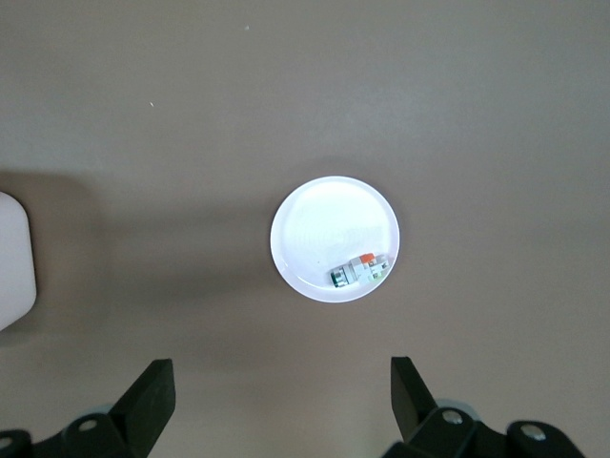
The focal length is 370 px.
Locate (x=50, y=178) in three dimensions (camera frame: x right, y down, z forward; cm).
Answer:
(-37.6, -7.5, 53.4)

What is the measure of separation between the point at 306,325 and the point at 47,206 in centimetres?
42.6

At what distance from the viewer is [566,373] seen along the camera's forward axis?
577 mm

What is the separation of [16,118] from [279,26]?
1.292 ft

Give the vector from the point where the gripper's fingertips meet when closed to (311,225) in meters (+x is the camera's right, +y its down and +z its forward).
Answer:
(0.017, -0.067, 0.373)

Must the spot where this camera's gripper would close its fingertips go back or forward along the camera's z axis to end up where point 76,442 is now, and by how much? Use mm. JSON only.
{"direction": "back", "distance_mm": 68}

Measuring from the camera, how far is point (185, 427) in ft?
1.99

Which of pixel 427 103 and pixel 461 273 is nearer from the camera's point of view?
pixel 427 103

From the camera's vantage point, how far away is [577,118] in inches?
19.85

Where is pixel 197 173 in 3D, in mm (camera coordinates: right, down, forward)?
(-157, -82, 529)

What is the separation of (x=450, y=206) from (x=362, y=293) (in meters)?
0.18

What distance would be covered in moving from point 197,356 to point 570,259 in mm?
587

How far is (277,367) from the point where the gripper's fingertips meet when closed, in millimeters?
451

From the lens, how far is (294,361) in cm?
58.2

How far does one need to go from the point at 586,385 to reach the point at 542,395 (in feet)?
0.23

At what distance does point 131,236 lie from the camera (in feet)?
1.80

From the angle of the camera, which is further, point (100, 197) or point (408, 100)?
point (100, 197)

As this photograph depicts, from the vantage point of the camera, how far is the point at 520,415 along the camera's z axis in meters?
0.59

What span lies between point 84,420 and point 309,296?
0.44 metres

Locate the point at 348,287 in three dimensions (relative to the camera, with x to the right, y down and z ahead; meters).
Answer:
(0.060, 0.084, 0.541)

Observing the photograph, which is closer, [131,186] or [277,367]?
[131,186]

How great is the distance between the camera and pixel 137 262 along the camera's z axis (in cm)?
55.6

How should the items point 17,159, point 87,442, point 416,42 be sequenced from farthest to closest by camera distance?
point 17,159, point 416,42, point 87,442

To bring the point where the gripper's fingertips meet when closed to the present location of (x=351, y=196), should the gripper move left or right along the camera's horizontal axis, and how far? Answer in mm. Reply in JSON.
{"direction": "right", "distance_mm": 74}

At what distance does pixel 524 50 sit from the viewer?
489 millimetres

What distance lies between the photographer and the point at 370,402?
23.33 inches

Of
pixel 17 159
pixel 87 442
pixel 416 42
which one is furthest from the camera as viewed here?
pixel 17 159
